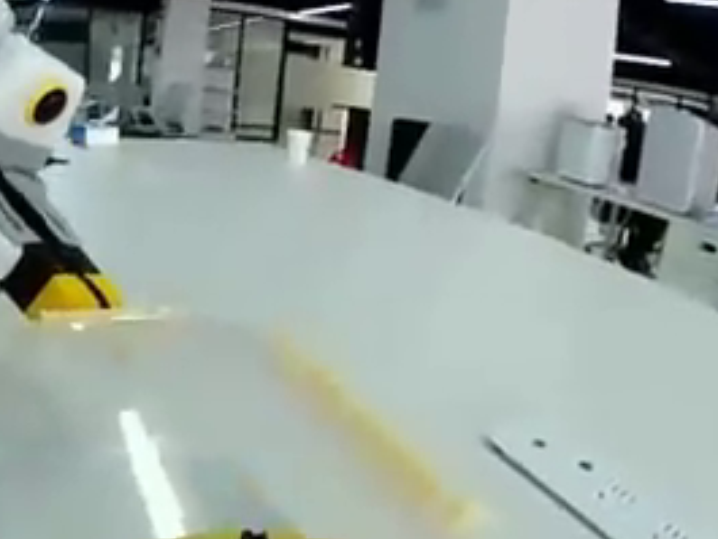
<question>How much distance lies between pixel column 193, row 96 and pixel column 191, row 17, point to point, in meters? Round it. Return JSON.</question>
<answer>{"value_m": 0.9}</answer>
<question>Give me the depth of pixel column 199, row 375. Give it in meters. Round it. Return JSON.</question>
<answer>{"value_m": 0.4}</answer>
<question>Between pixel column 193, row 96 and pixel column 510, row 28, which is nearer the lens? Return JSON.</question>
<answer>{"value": "pixel column 510, row 28"}</answer>
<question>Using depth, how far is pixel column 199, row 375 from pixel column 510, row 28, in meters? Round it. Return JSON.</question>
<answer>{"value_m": 2.9}</answer>
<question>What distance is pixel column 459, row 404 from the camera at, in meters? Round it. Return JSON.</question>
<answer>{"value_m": 0.4}</answer>
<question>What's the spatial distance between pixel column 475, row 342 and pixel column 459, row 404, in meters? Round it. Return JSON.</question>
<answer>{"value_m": 0.1}</answer>
